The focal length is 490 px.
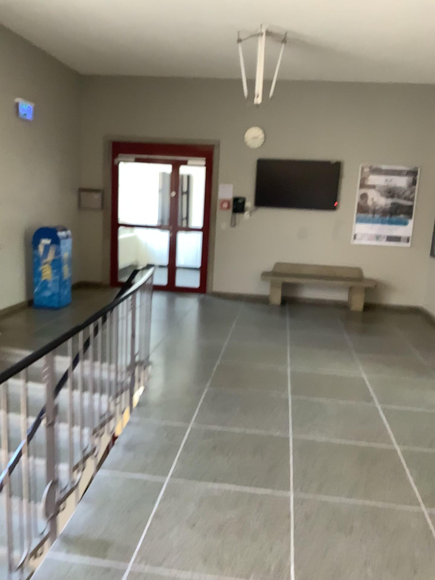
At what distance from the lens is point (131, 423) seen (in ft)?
11.1

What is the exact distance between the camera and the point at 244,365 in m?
4.63

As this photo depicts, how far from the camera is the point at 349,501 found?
2.57 metres

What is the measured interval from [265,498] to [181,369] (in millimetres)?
1993

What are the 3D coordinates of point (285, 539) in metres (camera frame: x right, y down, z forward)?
(0.32, 1.19, 2.26)

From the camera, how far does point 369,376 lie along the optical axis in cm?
442

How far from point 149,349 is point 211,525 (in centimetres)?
273

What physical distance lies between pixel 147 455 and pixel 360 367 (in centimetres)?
250

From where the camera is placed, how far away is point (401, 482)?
277 cm

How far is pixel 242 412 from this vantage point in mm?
3590

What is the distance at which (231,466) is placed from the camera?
285 cm

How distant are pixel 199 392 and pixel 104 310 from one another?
125 centimetres

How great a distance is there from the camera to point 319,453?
3053mm

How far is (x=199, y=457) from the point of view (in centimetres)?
294

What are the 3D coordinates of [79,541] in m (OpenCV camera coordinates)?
(-0.62, 1.16, 2.18)

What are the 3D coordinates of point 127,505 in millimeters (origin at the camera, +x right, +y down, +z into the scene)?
(-453, 1118, 2453)
